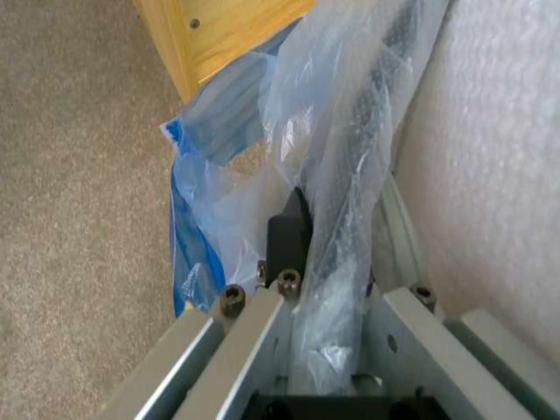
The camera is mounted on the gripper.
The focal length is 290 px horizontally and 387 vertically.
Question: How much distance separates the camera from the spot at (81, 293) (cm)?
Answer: roughly 38 centimeters

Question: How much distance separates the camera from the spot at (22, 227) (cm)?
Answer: roughly 40 centimeters

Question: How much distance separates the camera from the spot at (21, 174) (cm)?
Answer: roughly 41 centimeters

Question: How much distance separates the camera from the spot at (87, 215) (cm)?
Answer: roughly 41 centimeters

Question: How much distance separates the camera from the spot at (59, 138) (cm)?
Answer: roughly 43 centimeters

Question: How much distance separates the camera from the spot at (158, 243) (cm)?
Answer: roughly 40 centimeters

